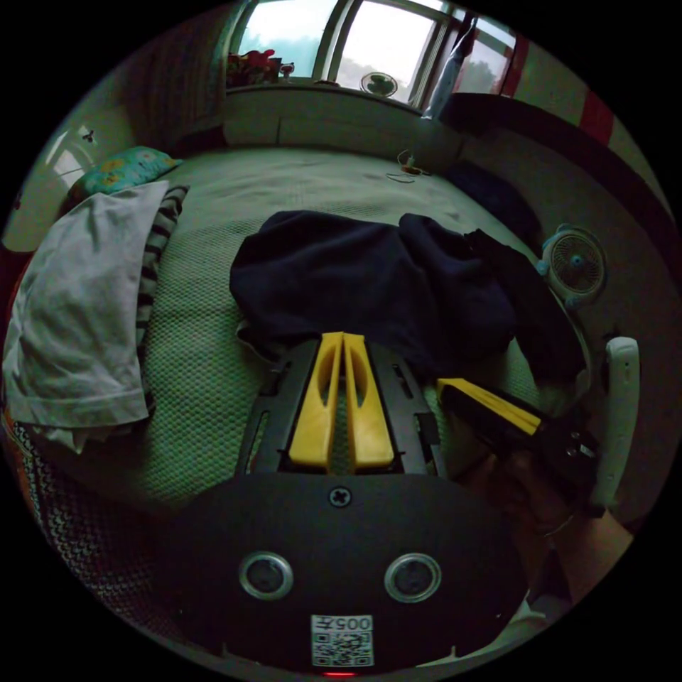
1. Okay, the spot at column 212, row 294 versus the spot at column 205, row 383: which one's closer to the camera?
spot at column 205, row 383
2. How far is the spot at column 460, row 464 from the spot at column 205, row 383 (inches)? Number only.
16.2
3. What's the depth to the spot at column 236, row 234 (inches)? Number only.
15.5
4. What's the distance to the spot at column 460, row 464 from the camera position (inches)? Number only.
10.1
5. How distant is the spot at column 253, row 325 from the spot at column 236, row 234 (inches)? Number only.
11.9
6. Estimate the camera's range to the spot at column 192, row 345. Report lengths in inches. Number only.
10.4
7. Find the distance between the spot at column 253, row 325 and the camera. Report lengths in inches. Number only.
10.2
